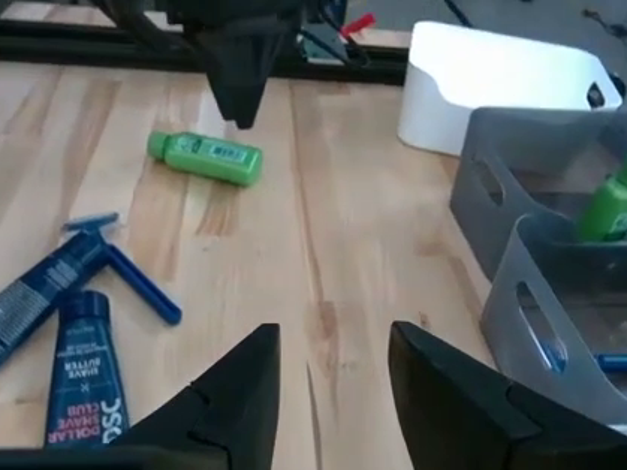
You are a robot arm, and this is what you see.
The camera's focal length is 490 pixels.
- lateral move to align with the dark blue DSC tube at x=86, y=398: Left by 12.5 cm.
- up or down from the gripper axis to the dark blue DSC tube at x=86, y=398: Down.
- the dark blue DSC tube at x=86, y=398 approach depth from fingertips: 12.3 cm.
